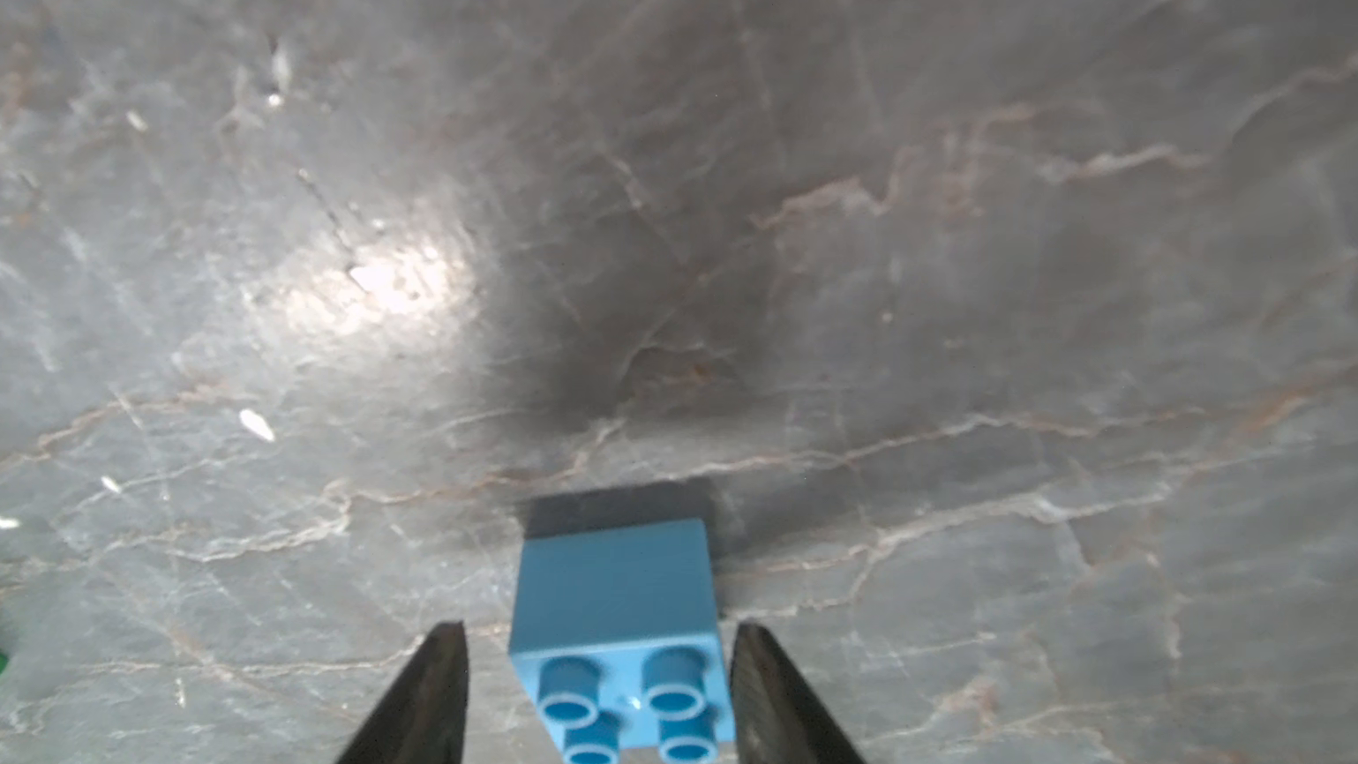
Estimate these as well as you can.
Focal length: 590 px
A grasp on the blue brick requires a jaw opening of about 1.3 inches.
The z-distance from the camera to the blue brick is 3.5 inches.
